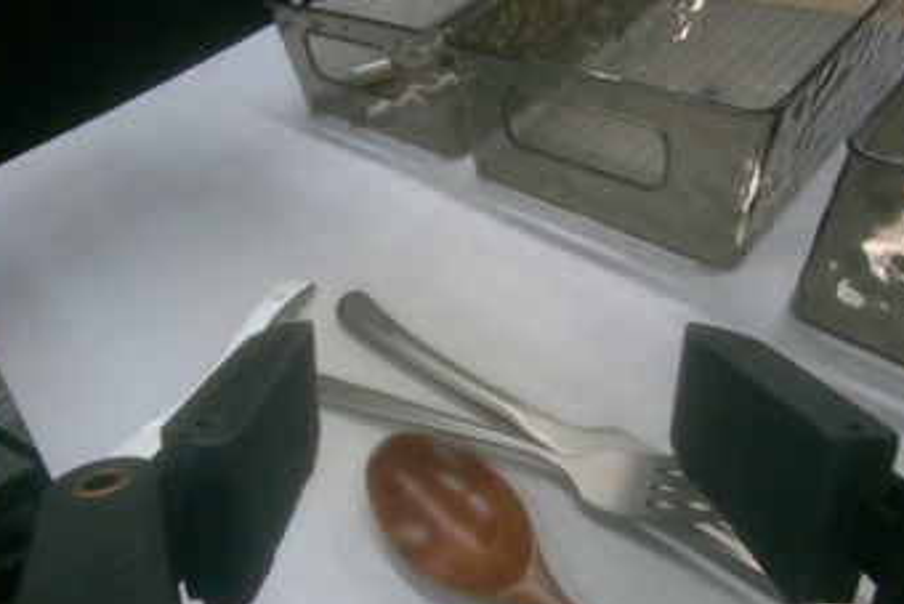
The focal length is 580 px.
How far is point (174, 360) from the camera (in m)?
0.277
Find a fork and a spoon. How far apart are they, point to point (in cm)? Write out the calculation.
Fork: pixel (628, 482), depth ≈ 19.0 cm
Spoon: pixel (450, 512), depth ≈ 18.0 cm
Difference in the image plane ≈ 5.9 cm
Depth difference = 19.0 - 18.0 = 1.0 cm
Straight-line distance = √(difference in the image plane² + depth difference²) = √(5.9² + 1.0²) = 6.0 cm
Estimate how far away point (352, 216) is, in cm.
32.5
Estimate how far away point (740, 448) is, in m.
0.084
